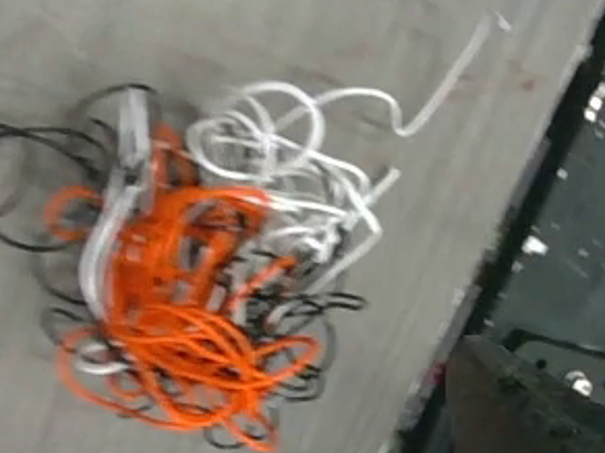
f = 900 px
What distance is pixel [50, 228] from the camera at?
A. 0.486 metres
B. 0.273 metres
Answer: B
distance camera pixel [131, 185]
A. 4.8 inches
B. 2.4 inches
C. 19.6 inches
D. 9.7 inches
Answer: D
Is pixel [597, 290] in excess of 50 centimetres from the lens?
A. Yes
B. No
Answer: B
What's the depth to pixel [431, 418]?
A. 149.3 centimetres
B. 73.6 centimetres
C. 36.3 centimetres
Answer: C
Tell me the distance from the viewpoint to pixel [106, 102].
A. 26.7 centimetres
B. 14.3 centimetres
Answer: A
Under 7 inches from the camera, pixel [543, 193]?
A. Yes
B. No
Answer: B
